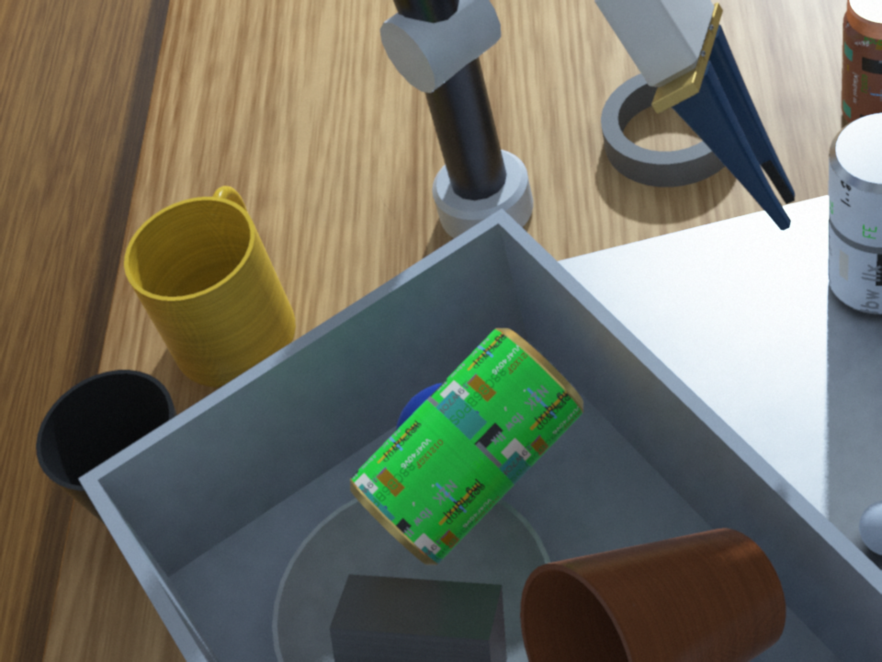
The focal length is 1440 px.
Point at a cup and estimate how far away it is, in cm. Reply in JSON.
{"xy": [656, 603], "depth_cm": 65.0}
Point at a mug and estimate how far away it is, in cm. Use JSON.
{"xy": [221, 313], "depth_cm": 94.7}
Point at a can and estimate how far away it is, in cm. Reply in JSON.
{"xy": [467, 446], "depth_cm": 74.8}
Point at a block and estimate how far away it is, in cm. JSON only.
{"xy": [418, 621], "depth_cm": 75.3}
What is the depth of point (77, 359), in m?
1.287
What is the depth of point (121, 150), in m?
1.453
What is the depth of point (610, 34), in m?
1.148
